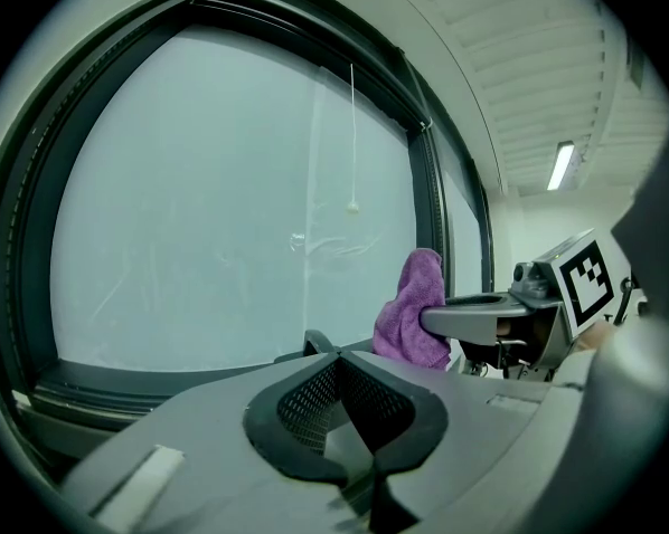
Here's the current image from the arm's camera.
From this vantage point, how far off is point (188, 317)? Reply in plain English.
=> That's 170 mm.
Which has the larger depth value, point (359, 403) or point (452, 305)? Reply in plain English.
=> Farther: point (452, 305)
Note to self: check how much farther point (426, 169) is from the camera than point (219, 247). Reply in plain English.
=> That's about 291 mm.
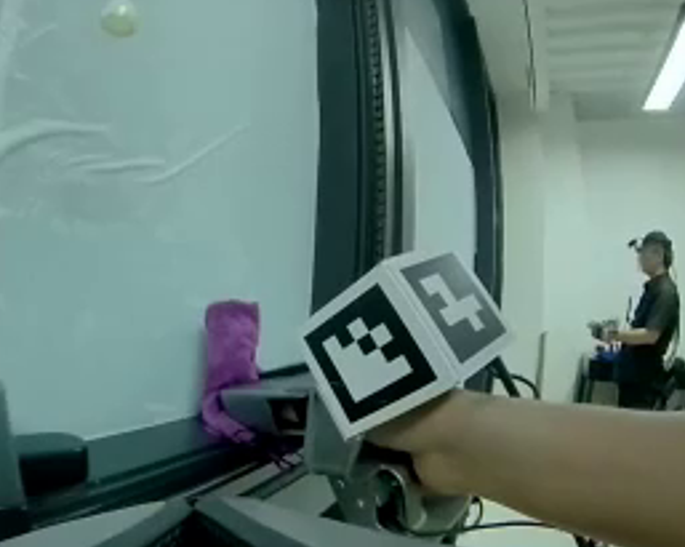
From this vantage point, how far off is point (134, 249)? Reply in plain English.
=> That's 255 mm.
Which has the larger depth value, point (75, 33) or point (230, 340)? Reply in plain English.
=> Farther: point (230, 340)
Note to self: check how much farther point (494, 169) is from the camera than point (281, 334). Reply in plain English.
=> That's about 1573 mm.
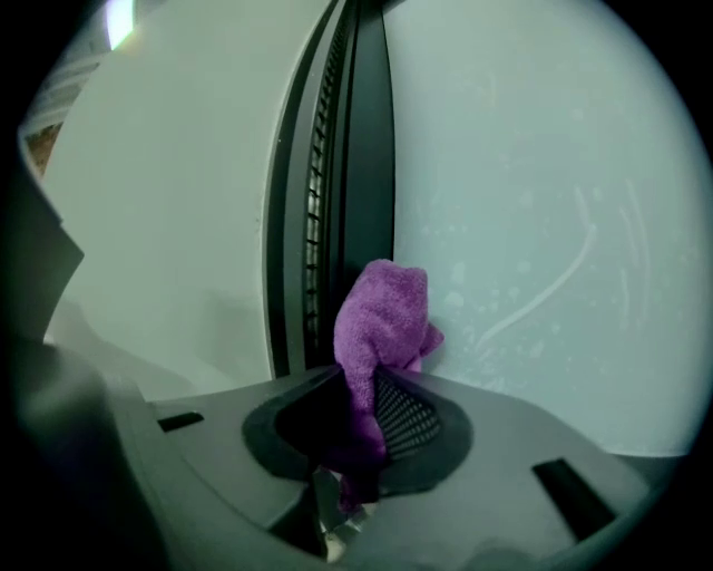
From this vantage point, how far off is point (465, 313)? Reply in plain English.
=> That's 104 mm.
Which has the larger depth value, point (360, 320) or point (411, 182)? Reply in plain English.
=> Farther: point (411, 182)
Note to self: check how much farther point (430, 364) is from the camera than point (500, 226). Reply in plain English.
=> That's about 45 mm.
